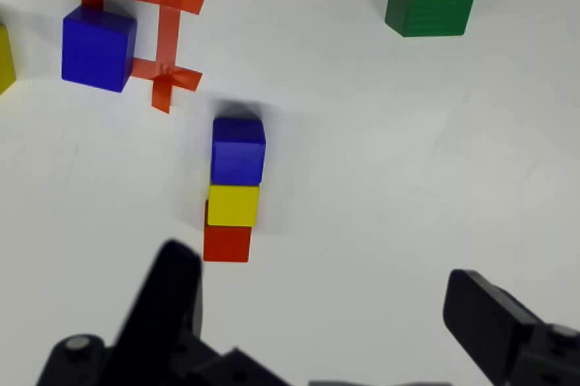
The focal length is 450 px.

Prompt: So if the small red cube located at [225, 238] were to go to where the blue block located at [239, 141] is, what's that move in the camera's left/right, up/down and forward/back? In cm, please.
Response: 1.5 to the right, then 9.0 up, then 6.8 back

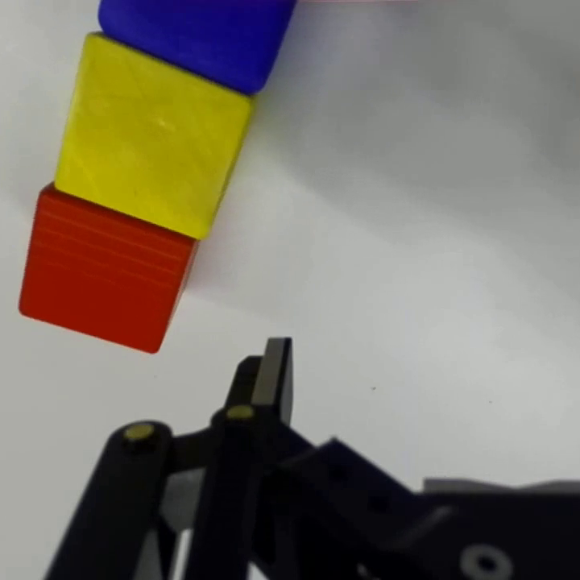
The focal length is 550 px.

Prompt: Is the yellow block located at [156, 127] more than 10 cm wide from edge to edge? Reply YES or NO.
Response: NO.

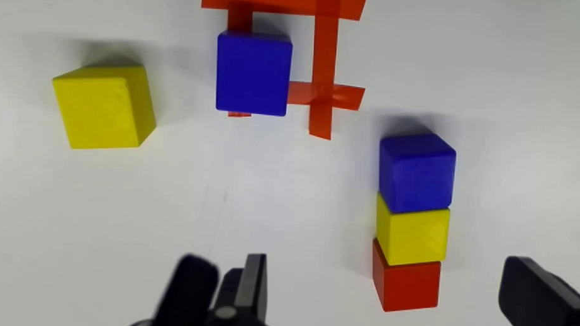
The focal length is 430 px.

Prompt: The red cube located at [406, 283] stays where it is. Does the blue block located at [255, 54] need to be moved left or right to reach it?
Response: right

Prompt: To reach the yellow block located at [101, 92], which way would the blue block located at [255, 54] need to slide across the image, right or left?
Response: left

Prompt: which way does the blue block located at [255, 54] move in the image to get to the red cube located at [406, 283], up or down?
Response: down

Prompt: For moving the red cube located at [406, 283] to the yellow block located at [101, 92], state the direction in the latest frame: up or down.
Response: up

